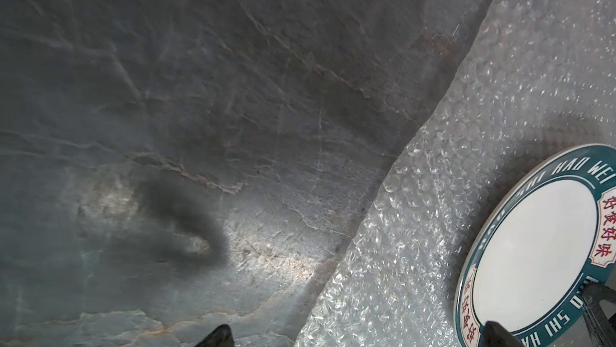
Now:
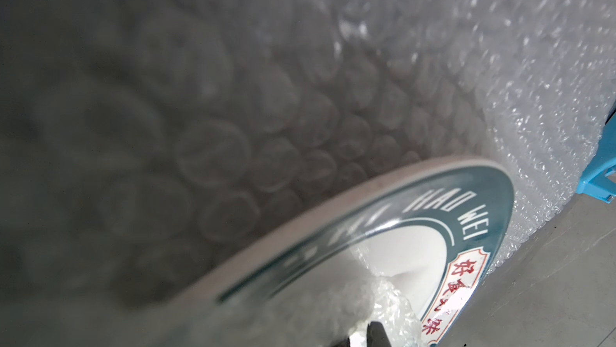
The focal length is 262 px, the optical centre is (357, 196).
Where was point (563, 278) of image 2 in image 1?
out of view
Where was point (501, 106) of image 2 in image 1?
out of view
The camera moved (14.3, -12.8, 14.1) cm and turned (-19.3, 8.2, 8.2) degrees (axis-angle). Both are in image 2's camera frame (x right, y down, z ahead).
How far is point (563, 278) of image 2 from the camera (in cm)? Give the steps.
Match in image 1: out of view, so can't triangulate
Depth ≈ 58.9 cm
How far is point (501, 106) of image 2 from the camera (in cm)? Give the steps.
Match in image 1: out of view, so can't triangulate
Depth ≈ 8.6 cm
